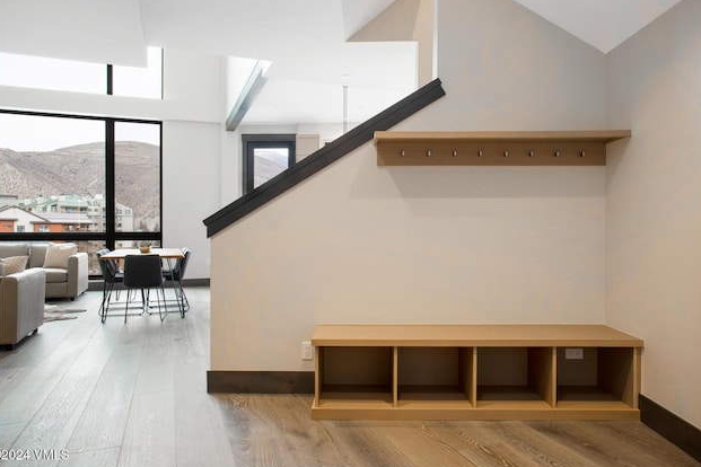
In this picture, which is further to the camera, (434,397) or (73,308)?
(73,308)

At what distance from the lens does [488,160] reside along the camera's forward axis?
328 centimetres

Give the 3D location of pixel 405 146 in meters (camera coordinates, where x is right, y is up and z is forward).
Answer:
(0.36, 0.57, 3.26)

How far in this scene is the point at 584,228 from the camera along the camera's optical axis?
3297mm

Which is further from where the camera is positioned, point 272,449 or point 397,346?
point 397,346

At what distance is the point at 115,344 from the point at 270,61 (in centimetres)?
316

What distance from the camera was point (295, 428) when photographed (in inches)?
109

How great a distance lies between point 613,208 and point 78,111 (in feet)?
26.7

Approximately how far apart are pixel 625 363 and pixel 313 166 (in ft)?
7.48

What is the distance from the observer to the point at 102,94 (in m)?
8.39

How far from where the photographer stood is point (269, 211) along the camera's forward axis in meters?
3.29

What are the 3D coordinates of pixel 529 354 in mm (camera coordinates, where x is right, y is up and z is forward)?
(1182, -799, 3288)

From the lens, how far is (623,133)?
2.97m

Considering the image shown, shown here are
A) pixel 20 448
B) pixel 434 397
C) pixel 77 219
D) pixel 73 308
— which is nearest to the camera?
pixel 20 448

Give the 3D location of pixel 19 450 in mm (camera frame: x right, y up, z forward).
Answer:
(-1636, -1075, 2465)

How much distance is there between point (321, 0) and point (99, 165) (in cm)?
654

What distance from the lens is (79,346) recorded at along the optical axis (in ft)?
14.9

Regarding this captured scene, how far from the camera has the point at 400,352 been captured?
10.9 feet

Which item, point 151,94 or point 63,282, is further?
point 151,94

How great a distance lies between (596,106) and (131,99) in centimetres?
758

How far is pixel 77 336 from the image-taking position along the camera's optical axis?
195 inches

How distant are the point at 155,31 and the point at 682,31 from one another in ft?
12.3

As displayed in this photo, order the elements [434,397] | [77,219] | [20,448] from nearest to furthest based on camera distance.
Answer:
[20,448] → [434,397] → [77,219]
